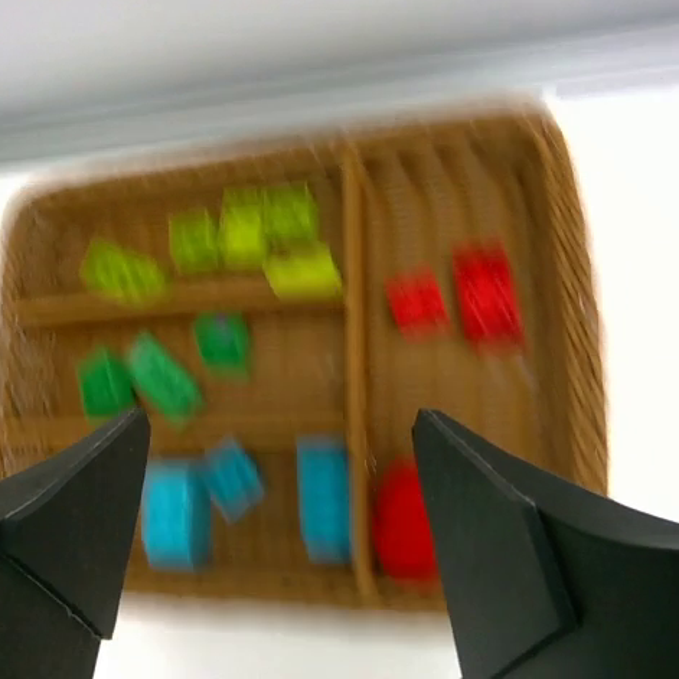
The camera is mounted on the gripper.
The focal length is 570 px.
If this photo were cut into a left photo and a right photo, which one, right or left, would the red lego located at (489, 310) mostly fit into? Right
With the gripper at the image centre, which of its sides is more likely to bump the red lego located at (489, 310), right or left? Right
